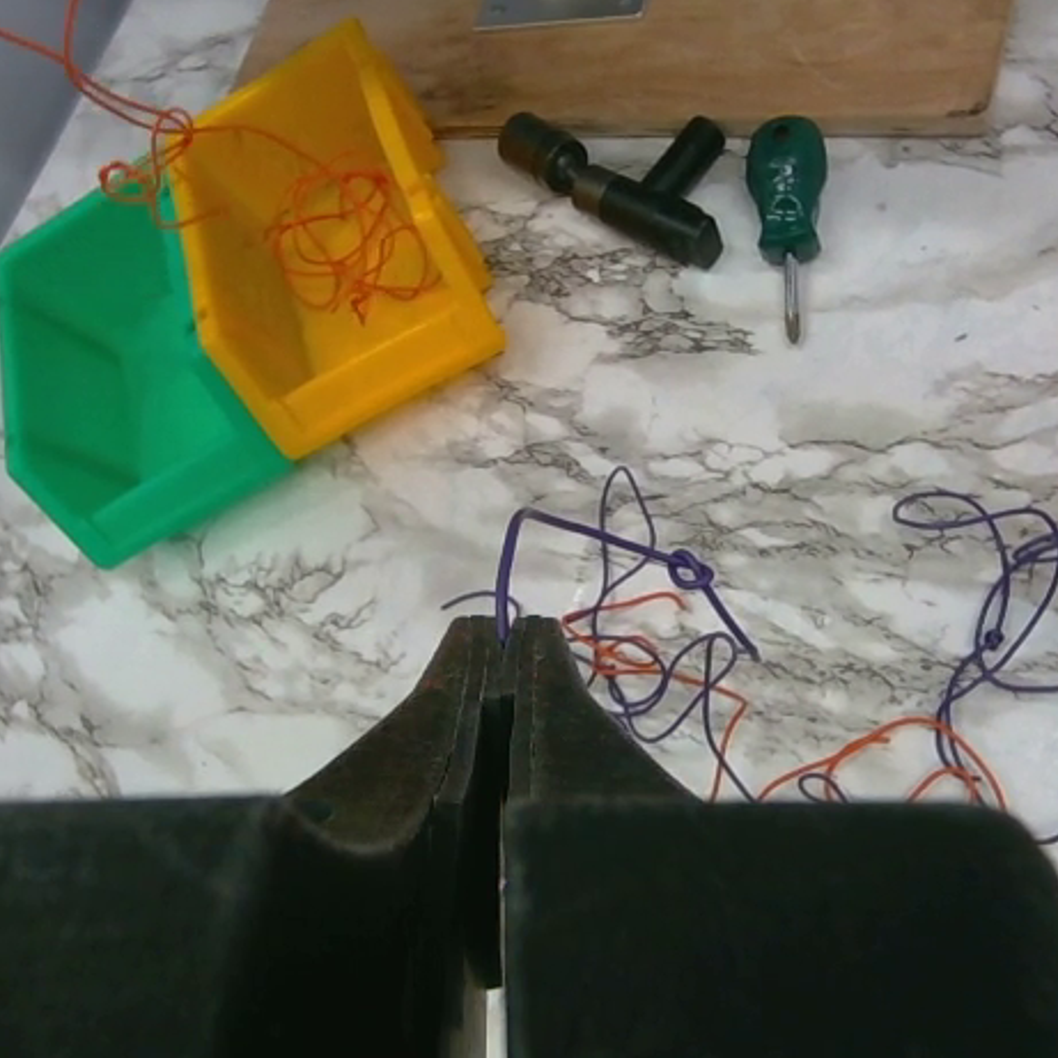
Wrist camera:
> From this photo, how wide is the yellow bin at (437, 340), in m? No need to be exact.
About 0.12 m across.
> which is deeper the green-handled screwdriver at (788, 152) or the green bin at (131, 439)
I think the green bin.
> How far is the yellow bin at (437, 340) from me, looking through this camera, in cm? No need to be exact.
The yellow bin at (437, 340) sits about 40 cm away.
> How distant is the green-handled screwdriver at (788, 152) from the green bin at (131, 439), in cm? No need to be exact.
Approximately 38 cm.
